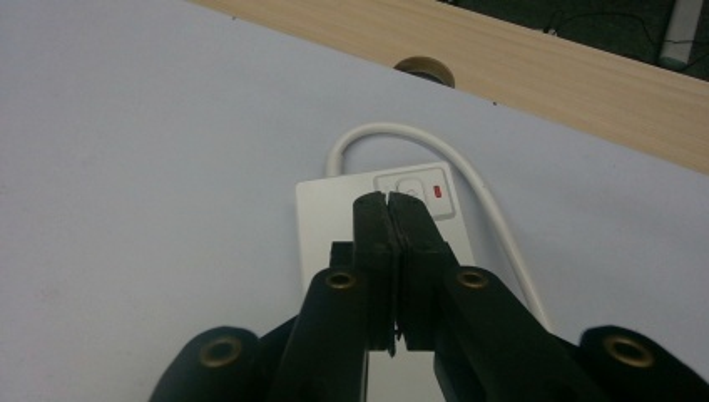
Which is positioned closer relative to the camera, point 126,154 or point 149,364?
point 149,364

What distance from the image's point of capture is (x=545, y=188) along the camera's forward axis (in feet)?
0.711

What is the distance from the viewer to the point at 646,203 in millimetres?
212

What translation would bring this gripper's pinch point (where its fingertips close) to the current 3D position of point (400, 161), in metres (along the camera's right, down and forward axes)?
(0.020, -0.030, 0.113)

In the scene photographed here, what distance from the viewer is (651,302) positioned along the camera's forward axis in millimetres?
192

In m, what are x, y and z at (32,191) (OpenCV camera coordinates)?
(-0.200, -0.005, 0.225)

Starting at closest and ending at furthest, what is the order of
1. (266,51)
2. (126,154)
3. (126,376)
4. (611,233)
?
(126,376), (611,233), (126,154), (266,51)

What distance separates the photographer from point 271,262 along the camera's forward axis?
0.670 feet

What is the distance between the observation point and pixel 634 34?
1071mm

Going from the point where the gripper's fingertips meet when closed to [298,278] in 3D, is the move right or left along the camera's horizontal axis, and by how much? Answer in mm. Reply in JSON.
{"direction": "left", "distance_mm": 39}

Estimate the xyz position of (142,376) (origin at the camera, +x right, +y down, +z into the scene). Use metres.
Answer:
(-0.108, 0.090, 0.184)

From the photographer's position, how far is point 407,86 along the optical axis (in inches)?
9.66

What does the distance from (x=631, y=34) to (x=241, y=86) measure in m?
1.288

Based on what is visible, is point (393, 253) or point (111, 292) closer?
point (393, 253)

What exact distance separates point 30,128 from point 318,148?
196mm

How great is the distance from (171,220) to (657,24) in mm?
1439

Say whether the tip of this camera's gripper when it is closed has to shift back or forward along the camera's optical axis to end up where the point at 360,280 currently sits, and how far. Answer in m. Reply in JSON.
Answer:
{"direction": "back", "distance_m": 0.041}

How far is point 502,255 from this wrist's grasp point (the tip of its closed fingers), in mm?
119

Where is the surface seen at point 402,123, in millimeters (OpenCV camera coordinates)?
(31, -50, 235)

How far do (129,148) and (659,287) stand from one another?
1.061 ft

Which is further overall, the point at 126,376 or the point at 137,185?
the point at 137,185

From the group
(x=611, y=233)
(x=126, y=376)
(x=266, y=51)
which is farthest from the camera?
(x=266, y=51)

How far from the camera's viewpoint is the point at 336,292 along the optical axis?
0.068 meters

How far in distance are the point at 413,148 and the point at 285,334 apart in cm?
17.8

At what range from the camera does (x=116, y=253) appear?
8.21 inches

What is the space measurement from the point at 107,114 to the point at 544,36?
1.071 ft

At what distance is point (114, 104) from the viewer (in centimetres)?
24.8
